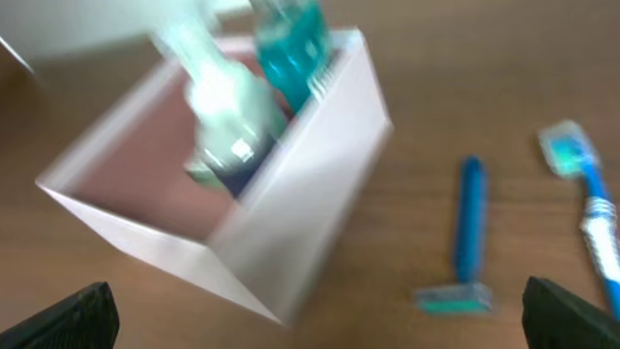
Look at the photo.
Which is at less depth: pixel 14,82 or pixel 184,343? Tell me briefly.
Pixel 184,343.
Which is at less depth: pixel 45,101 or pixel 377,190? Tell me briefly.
Pixel 377,190.
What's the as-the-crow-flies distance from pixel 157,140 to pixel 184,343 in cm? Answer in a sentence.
It comes to 18.5 centimeters.
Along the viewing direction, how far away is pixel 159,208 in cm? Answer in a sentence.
I'd estimate 38.5 centimeters.
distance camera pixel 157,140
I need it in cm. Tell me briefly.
Looks like 37.7 centimeters.
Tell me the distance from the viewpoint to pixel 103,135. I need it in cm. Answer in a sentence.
It's roughly 33.8 centimeters from the lens.
